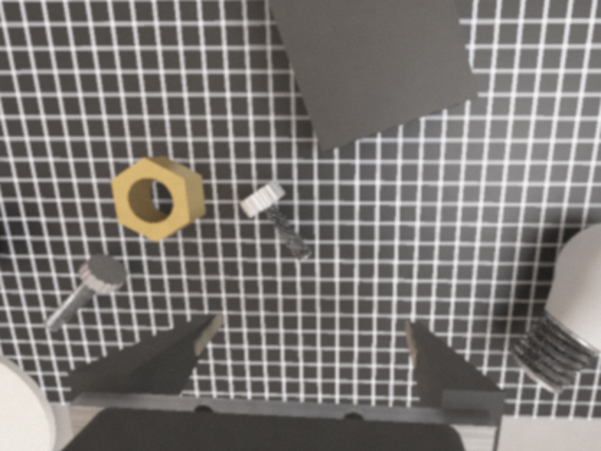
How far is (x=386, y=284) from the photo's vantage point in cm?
17.3

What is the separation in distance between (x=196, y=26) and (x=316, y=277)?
12.5cm

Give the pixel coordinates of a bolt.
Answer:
(280,222)

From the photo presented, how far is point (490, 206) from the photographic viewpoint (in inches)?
6.10

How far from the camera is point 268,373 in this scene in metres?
0.196

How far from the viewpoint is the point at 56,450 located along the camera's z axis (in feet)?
0.763

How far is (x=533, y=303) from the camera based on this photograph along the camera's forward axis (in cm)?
16.1

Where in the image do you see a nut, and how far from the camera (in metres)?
(141,203), 0.177 metres

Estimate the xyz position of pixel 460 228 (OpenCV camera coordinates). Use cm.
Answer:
(7.8, 0.1, 16.0)

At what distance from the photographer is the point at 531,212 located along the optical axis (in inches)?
5.98

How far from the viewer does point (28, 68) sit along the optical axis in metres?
0.180

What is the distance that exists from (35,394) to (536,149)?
0.290 meters

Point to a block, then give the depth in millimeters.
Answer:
(358, 0), 113 millimeters

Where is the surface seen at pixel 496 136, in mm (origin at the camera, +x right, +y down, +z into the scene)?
(89, -40, 148)

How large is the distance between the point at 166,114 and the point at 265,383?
14.6cm

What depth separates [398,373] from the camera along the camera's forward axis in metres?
0.183
